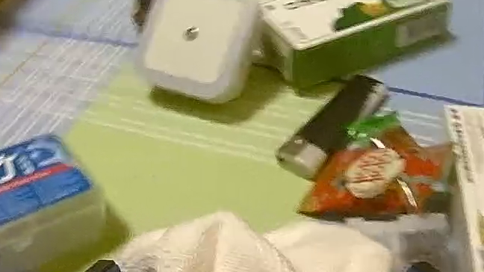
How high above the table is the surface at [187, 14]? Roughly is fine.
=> 42 millimeters
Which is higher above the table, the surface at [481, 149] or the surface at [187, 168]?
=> The surface at [481, 149]
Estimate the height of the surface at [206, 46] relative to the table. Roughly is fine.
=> 32 millimeters
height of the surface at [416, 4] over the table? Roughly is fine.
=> 31 millimeters
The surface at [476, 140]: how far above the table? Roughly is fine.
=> 26 millimeters
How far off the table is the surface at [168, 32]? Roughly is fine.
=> 34 millimeters
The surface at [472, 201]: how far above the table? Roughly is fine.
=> 28 millimeters
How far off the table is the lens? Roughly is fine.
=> 205 millimeters
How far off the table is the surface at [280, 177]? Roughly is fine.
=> 0 millimeters
